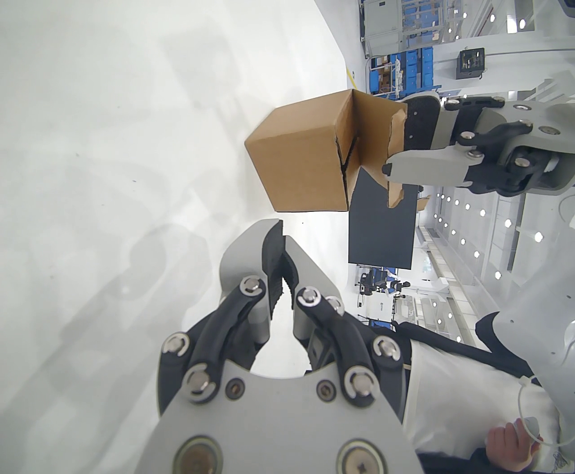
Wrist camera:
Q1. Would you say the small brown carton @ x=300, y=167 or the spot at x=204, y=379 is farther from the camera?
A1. The small brown carton @ x=300, y=167.

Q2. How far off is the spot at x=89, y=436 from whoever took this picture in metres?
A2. 0.092 m.

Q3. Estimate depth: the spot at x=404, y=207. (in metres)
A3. 1.032 m.

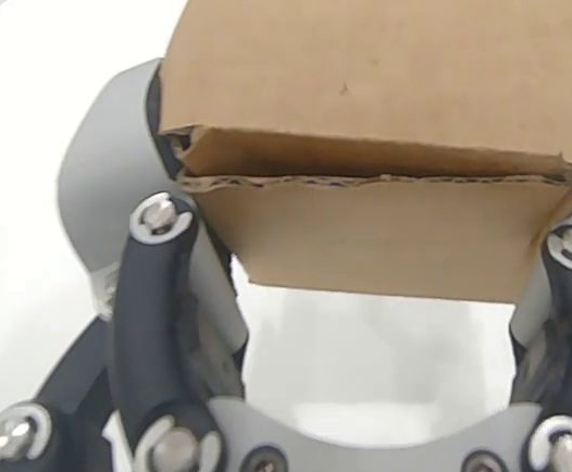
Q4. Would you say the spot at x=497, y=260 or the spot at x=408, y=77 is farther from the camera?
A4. The spot at x=497, y=260.

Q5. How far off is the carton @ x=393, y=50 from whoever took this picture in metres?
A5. 0.090 m.

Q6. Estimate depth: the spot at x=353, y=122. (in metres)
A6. 0.084 m.

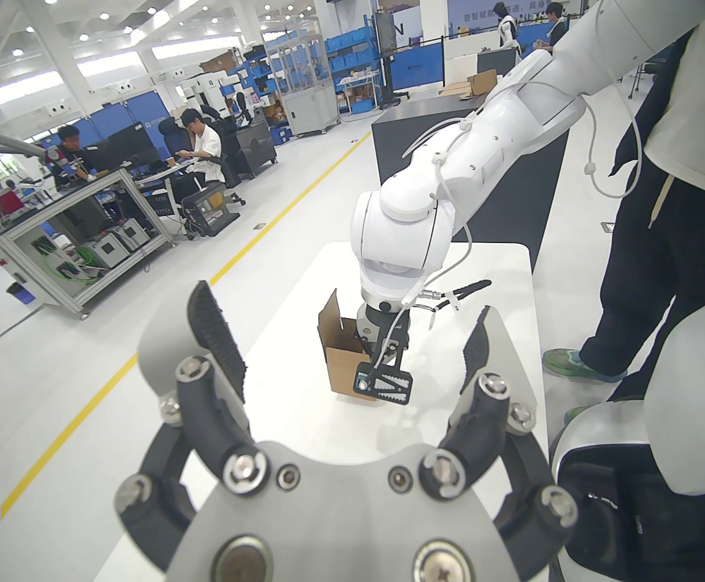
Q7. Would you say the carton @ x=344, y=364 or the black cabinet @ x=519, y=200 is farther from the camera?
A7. The black cabinet.

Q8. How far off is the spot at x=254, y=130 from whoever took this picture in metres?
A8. 4.108 m.

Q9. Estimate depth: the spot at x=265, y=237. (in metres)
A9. 2.560 m.

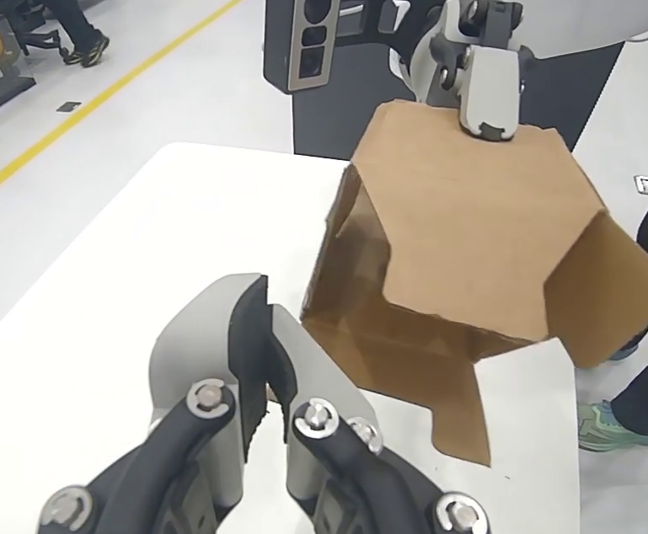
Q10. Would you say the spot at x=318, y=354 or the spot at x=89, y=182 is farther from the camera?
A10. The spot at x=89, y=182.

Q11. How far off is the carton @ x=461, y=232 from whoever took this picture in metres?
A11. 0.123 m.

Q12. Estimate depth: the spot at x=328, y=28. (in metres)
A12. 0.245 m.

